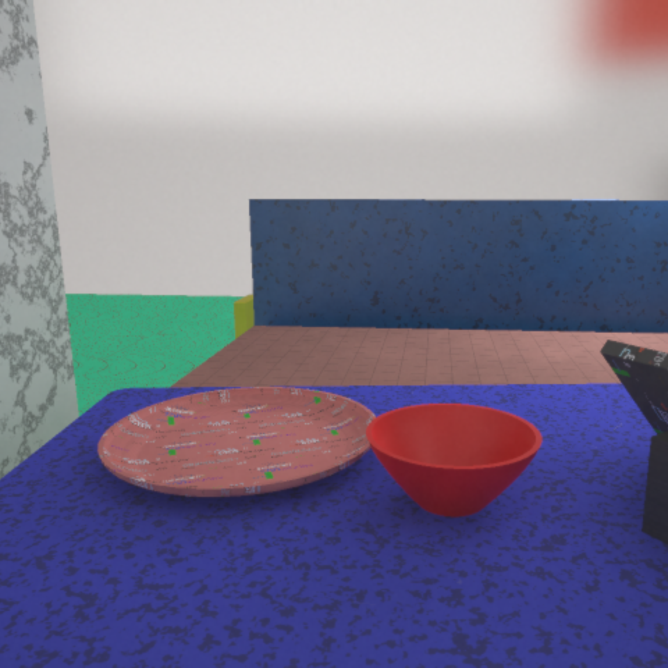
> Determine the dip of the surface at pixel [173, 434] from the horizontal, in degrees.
1 degree
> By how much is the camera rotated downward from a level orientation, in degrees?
13 degrees
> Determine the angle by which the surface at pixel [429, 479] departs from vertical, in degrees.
30 degrees
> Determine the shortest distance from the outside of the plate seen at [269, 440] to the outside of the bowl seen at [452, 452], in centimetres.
2 centimeters
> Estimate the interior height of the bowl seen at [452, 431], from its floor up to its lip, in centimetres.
4 centimeters
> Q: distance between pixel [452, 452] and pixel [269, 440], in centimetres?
13 centimeters
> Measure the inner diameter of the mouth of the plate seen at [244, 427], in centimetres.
17 centimeters
